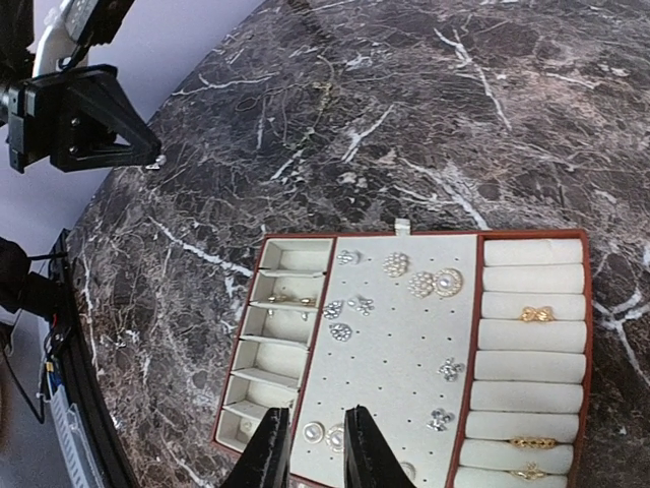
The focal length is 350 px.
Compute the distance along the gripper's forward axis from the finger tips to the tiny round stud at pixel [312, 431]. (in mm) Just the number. 50
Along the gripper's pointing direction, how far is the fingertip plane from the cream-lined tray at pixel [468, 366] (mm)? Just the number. 50
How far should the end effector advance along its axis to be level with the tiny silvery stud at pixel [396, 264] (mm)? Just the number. 106
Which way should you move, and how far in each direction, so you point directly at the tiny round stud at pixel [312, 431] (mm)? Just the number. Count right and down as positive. (-2, 80)
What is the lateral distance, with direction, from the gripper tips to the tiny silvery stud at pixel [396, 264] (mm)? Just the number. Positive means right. 45
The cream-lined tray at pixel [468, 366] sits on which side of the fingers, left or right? right
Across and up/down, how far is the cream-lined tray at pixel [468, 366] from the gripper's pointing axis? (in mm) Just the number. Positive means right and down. (74, 32)
